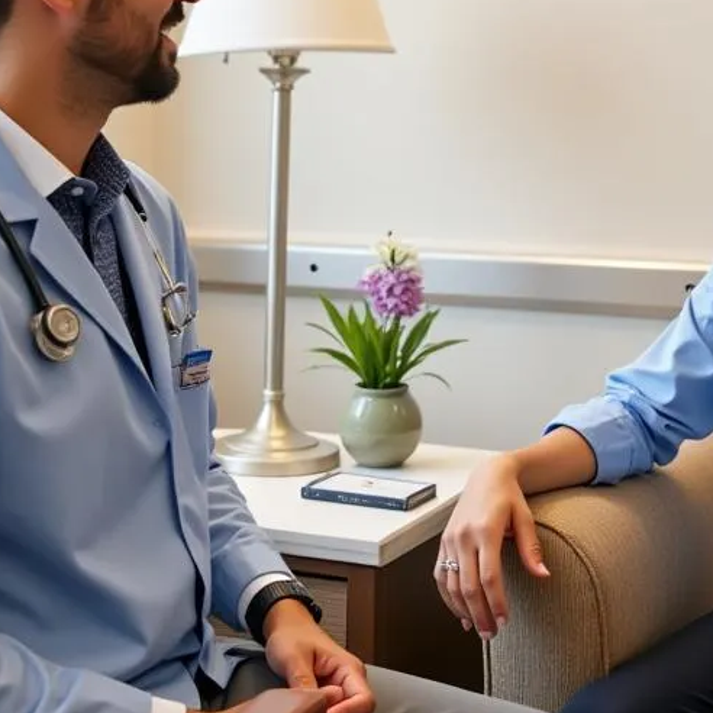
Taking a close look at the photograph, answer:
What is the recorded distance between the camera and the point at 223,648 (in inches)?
62.0

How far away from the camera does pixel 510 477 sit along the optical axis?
175 centimetres

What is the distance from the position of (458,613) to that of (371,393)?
0.70 meters

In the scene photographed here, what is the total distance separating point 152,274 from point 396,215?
4.08 feet

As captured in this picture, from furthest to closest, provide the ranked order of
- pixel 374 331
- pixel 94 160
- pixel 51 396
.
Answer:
pixel 374 331 > pixel 94 160 > pixel 51 396

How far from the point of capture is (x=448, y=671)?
234cm

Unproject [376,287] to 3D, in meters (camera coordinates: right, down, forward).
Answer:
(0.03, -0.11, 2.34)

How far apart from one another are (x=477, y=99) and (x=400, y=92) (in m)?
0.16

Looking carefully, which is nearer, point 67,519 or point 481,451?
point 67,519

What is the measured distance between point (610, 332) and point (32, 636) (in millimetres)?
1481

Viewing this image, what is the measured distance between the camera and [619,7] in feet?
8.28

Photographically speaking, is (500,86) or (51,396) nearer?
(51,396)

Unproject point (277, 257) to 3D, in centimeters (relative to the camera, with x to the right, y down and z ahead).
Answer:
(-13, -17, 244)

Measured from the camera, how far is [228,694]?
1.54m

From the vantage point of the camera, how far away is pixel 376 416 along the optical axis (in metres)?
2.37

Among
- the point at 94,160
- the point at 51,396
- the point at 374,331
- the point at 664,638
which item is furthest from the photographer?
the point at 374,331

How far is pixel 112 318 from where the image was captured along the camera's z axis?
54.6 inches

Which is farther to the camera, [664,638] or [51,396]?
[664,638]

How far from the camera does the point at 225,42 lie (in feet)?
7.41

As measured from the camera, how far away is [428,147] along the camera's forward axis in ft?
8.89

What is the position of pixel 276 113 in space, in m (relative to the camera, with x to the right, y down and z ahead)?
(-0.14, -0.41, 2.42)

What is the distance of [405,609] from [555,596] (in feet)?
1.71

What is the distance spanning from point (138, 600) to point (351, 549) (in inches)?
27.5
